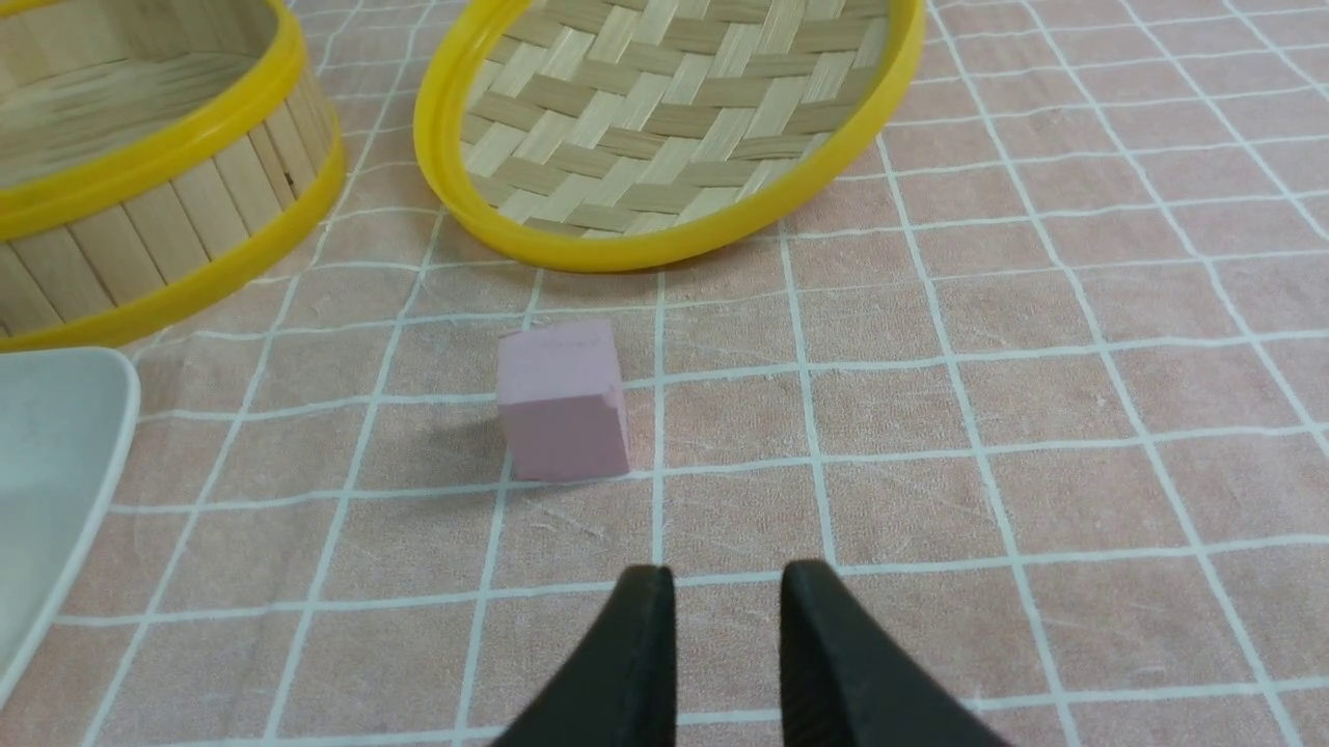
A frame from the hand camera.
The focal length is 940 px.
What's the grasp width for the pink cube seen at x=564, y=398, in inches?
Approx. 1.4 inches
As seen in the photo, which lies farther from the camera: the plate seen at x=52, y=446 or the pink cube seen at x=564, y=398?
The plate
